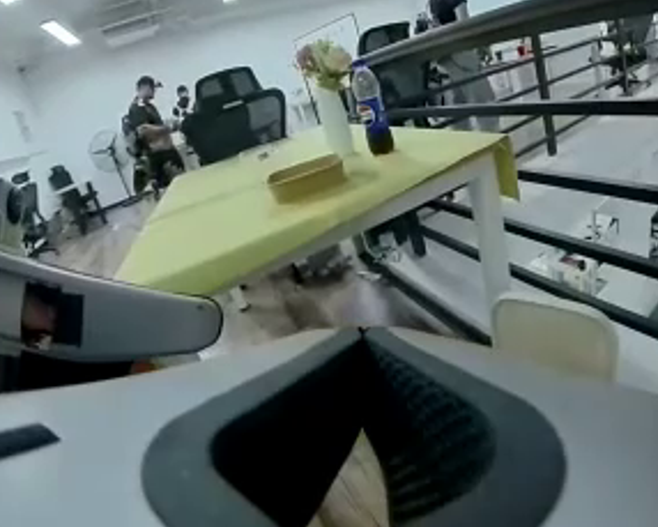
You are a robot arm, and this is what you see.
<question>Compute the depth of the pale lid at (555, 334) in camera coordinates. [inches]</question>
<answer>16.9 in.</answer>
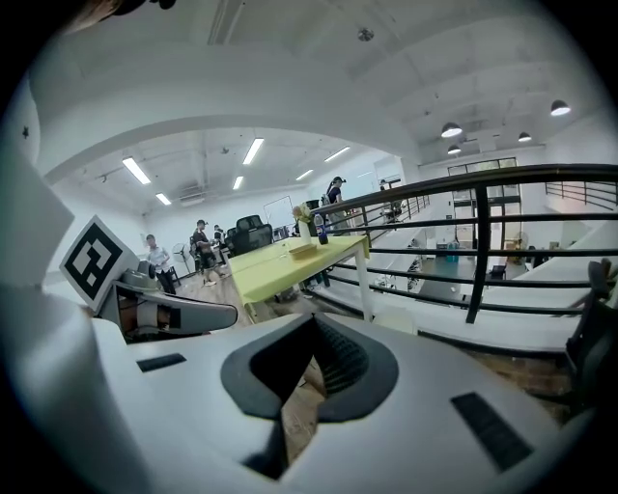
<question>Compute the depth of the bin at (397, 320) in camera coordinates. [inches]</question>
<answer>23.7 in.</answer>
